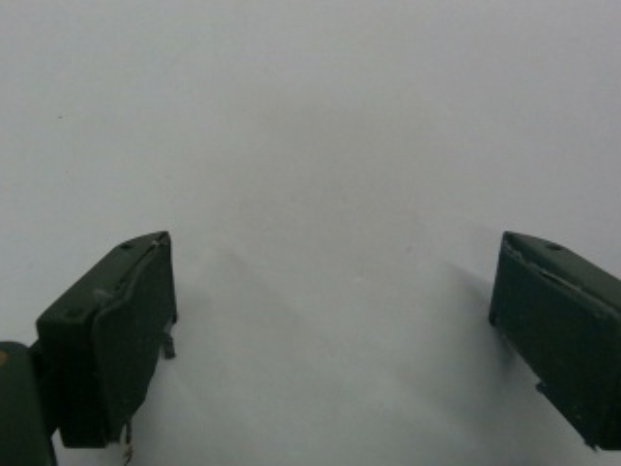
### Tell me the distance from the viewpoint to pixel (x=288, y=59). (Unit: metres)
0.150

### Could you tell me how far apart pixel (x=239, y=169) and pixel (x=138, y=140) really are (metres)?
0.035

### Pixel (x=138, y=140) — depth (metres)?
0.132

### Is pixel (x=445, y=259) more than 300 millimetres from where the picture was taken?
No

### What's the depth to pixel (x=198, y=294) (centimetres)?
11.0

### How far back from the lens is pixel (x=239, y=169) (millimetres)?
128

